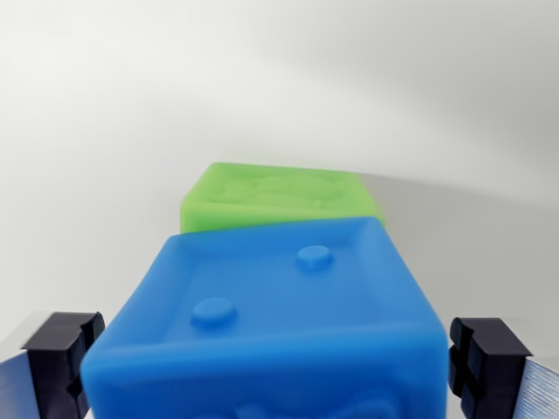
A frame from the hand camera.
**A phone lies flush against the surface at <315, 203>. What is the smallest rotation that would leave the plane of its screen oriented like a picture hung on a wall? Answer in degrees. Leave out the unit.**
0

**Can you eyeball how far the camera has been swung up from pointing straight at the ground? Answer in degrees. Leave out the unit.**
17

